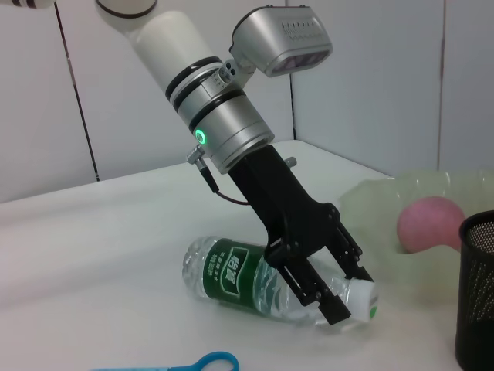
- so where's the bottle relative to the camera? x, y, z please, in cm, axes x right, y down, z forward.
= (-2.5, 7.5, 41.9)
